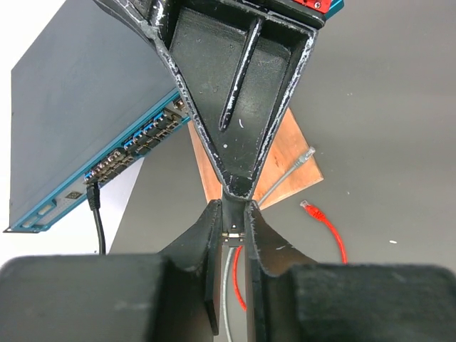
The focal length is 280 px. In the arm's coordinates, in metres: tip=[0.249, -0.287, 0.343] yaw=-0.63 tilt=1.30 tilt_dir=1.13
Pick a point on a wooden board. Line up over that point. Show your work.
Wooden board: at (290, 145)
Spot straight below the gripper: (359, 252)
Gap right in the picture ~ -0.084 m
Gap up in the picture ~ 0.184 m
Picture right, in the arm's axes = (cos(yaw), sin(yaw)) = (cos(-0.63), sin(-0.63)) = (0.808, -0.589)
Picture up, in the arm's axes = (-sin(yaw), cos(yaw)) = (0.589, 0.808)
Move = gap right * picture right + gap up * picture up = -0.084 * (0.808, -0.589) + 0.184 * (0.589, 0.808) = (0.041, 0.198) m
Target = tip + move = (0.249, -0.287) + (0.041, 0.198) = (0.290, -0.089) m
Length of the move = sqrt(0.041**2 + 0.198**2) = 0.202 m
Already lined up (within 0.02 m)? 0.202 >= 0.02, so no
